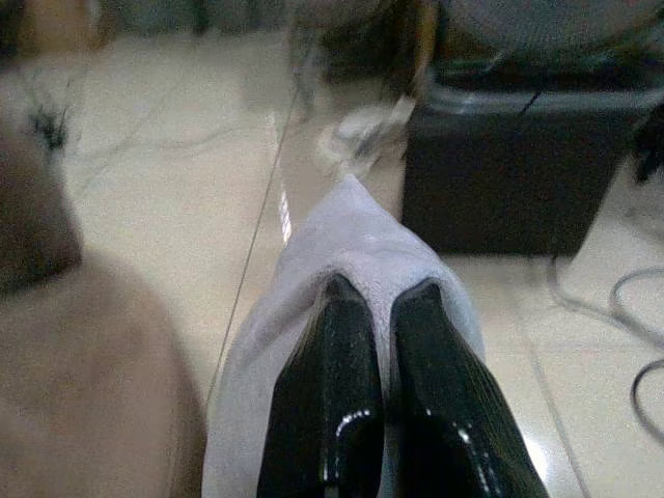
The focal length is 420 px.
Operator: How much distance separates the camera from pixel column 608, row 180 (cm)?
Robot: 78.6
Operator: depth check: pixel column 294, row 297 beyond pixel column 600, row 303? True or false?
Robot: false
Operator: Say the depth of pixel column 331, row 154. Measure in cm.
Robot: 120.0
